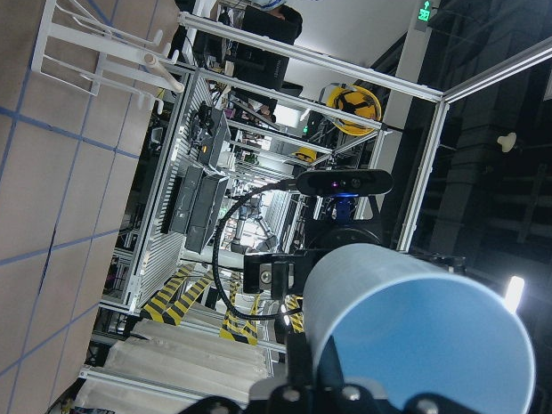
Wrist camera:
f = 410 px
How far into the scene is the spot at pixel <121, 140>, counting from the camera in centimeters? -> 112.2 centimetres
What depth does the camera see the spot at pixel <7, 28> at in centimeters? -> 54.7 centimetres
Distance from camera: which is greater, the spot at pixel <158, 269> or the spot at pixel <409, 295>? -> the spot at pixel <158, 269>
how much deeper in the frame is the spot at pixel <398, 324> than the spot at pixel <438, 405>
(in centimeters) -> 10.6 centimetres
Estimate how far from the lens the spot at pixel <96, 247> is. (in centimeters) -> 115.6 centimetres
